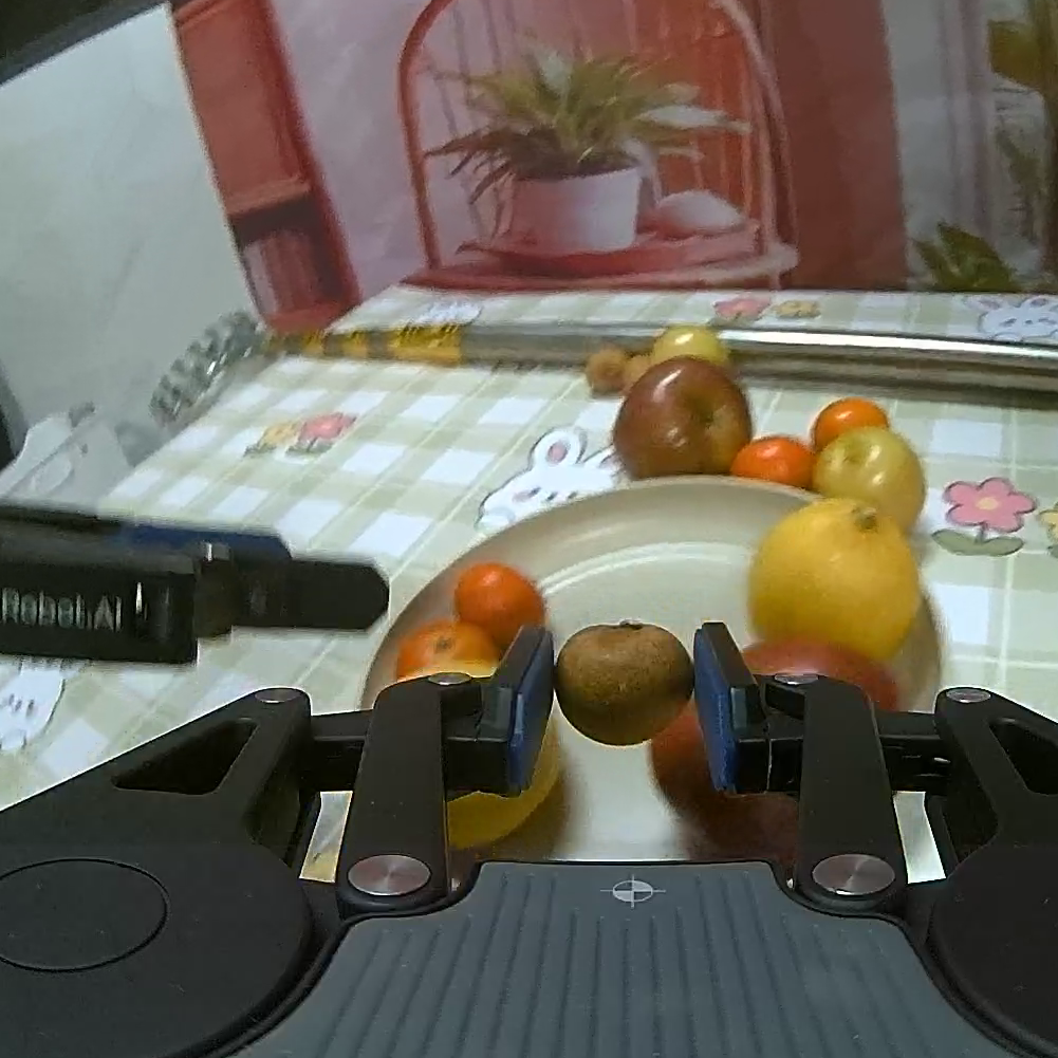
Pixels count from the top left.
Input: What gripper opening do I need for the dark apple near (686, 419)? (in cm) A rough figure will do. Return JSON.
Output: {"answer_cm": 6}
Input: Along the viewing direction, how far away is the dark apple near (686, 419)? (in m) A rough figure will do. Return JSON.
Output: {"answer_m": 0.35}
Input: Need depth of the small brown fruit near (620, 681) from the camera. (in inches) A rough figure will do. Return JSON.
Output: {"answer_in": 5}
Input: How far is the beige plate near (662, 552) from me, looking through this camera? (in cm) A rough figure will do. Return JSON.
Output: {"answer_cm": 33}
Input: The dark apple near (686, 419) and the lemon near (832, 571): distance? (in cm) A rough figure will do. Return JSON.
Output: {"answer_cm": 13}
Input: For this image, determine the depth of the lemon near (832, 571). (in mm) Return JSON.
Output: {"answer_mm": 228}
